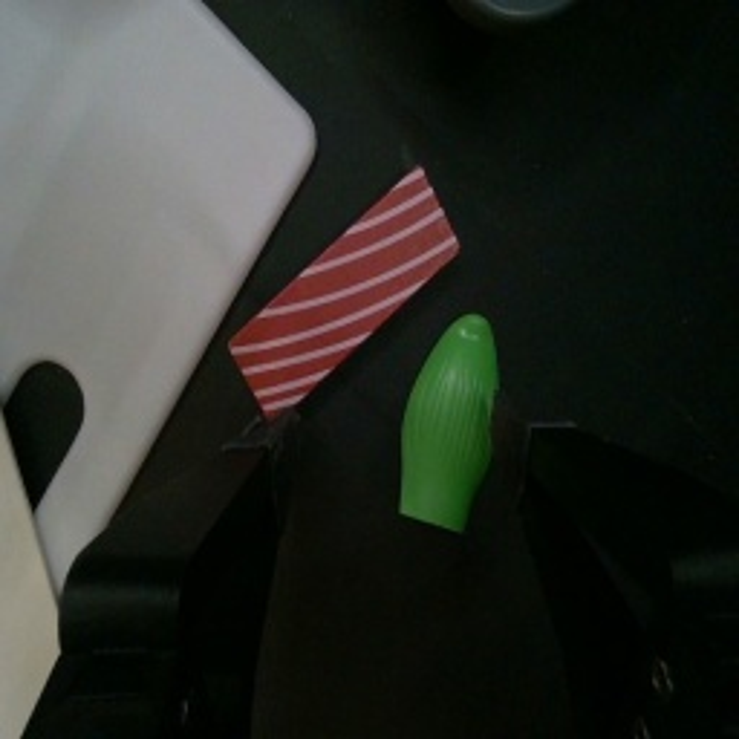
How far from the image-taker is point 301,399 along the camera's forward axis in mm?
158

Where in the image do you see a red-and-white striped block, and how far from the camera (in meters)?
(344,290), 0.153 meters

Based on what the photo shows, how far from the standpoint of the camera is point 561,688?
0.569ft

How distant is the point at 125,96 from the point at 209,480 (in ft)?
0.35

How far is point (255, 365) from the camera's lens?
0.505 ft

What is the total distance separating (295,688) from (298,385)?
8.4 cm

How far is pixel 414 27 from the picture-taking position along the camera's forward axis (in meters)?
0.15

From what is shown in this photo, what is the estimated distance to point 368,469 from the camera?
0.16m

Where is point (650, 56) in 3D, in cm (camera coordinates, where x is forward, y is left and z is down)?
(16.2, -10.2, -8.5)

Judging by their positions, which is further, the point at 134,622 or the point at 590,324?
the point at 590,324

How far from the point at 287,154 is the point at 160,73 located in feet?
0.15

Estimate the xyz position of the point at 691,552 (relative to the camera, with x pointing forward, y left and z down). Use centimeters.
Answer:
(7.1, -5.1, 2.1)

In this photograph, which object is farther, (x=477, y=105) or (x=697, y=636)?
(x=477, y=105)

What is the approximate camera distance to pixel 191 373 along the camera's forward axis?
15.4cm

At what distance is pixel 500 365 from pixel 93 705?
137mm

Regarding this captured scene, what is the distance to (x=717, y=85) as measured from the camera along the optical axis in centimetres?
16.5

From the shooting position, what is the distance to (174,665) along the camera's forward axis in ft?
0.23
